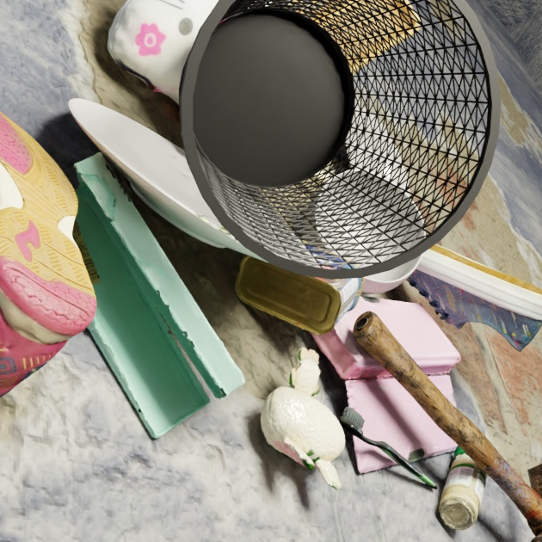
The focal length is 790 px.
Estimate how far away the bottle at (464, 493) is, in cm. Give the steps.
Opposite edges: (469, 456), (449, 528)
True size across the line of sight: about 7.6 cm
Size in pixels = sqrt((469 - 449)^2 + (528 - 456)^2) = 75 px
Distance = focal length * true size / size in pixels = 790 * 7.6 / 75 = 80.1 cm
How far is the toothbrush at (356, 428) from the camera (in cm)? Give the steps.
Opposite edges: (343, 409), (430, 488)
True size across the line of sight: about 10.7 cm
Size in pixels = sqrt((430 - 343)^2 + (488 - 409)^2) = 118 px
Distance = focal length * true size / size in pixels = 790 * 10.7 / 118 = 71.6 cm
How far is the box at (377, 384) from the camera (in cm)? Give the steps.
Opposite edges: (369, 296), (424, 458)
True size across the line of sight: about 17.5 cm
Size in pixels = sqrt((424 - 369)^2 + (458 - 296)^2) = 171 px
Distance = focal length * true size / size in pixels = 790 * 17.5 / 171 = 80.8 cm
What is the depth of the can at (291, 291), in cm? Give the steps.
Opposite edges: (236, 278), (356, 303)
True size across the line of sight: about 10.8 cm
Size in pixels = sqrt((356 - 236)^2 + (303 - 278)^2) = 123 px
Distance = focal length * true size / size in pixels = 790 * 10.8 / 123 = 69.4 cm
